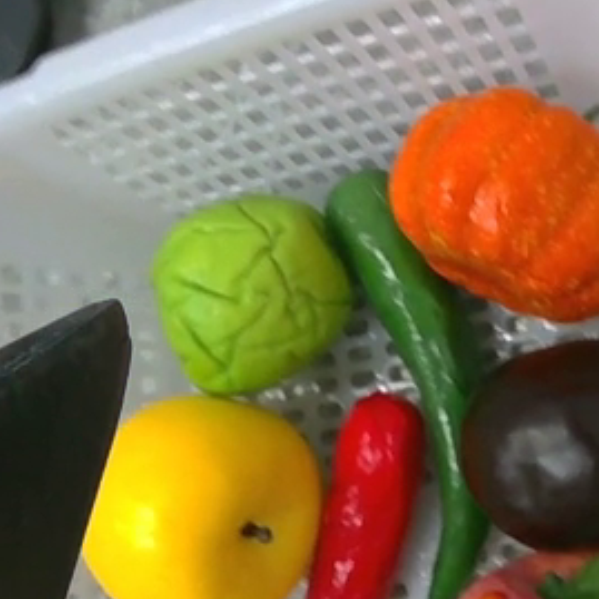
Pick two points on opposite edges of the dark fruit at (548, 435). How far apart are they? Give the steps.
Physical size ≈ 5.5 cm
Opposite edges: (536, 352), (566, 551)
Size in pixels = sqrt((566 - 536)^2 + (551 - 352)^2) = 201 px
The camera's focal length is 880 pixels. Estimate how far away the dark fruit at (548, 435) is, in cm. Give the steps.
Distance = focal length * physical size / size in pixels = 880 * 5.5 / 201 = 24.1 cm
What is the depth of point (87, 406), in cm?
13.2
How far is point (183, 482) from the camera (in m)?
0.27
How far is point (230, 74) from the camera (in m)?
0.27
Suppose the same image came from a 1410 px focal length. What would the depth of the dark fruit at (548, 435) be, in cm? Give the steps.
Distance = focal length * physical size / size in pixels = 1410 * 5.5 / 201 = 38.6 cm
